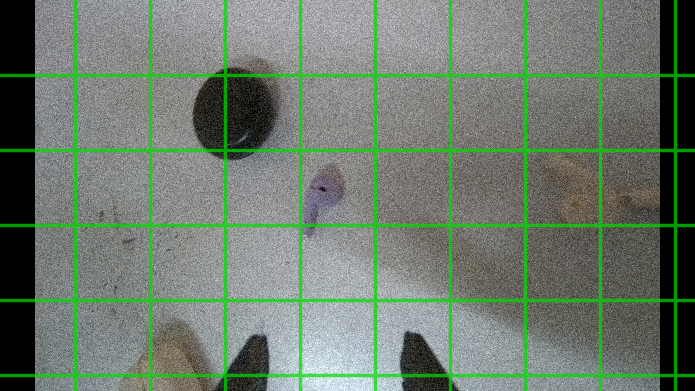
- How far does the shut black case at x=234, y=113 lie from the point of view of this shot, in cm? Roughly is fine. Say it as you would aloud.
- Seventeen centimetres
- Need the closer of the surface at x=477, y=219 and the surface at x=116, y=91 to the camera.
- The surface at x=477, y=219
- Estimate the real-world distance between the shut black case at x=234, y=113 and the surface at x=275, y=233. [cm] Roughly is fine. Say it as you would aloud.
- Seven centimetres
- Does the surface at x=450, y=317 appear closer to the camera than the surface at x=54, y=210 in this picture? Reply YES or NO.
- YES
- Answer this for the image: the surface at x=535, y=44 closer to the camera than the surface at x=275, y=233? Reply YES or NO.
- YES
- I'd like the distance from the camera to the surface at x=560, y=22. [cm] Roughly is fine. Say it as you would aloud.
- Fourteen centimetres
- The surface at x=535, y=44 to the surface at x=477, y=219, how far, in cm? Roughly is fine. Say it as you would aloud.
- Eight centimetres
